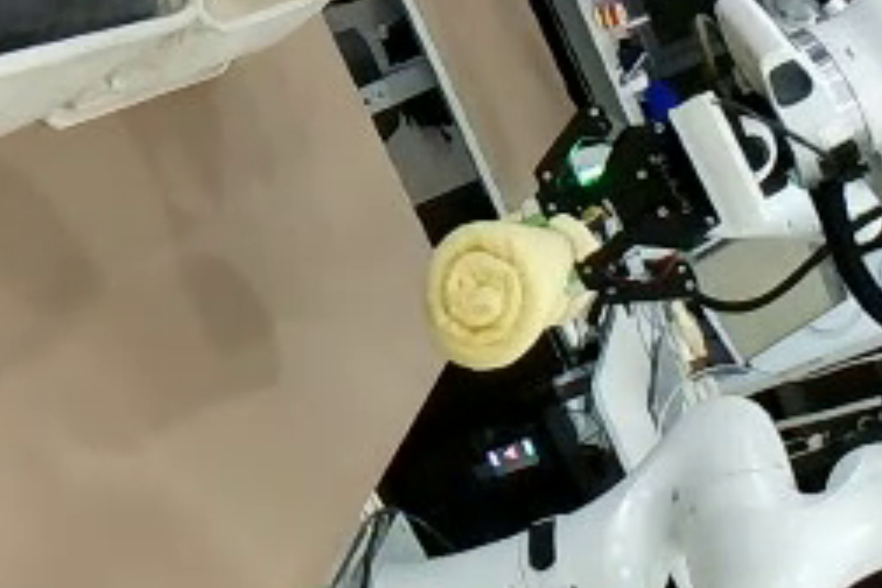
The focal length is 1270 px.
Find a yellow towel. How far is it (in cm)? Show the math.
Location: (498, 278)
Opposite edges: (508, 221), (515, 357)
Apparent span = √((515 - 508)² + (357 - 221)²) = 136 px
Actual span ≈ 7.7 cm
Depth = focal length × actual span / apparent span = 1270 × 7.7 / 136 = 71.9 cm
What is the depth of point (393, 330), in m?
1.035
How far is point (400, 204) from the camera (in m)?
1.171
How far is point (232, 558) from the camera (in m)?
0.662
